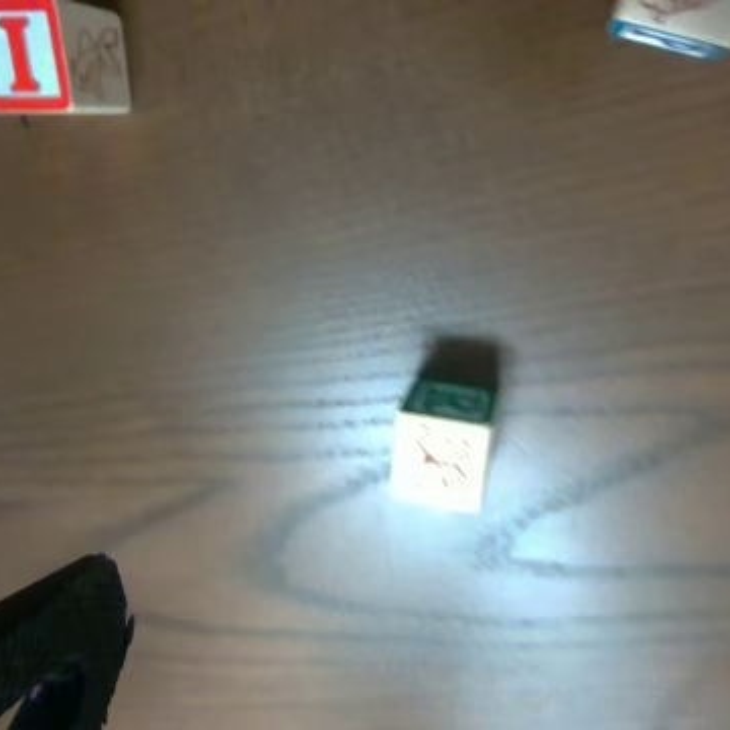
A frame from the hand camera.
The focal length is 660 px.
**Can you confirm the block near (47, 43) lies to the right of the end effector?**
No

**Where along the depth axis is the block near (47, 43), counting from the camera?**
Approx. 18.1 centimetres

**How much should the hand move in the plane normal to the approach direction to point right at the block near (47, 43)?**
Left: 10.9 centimetres, then up: 7.6 centimetres

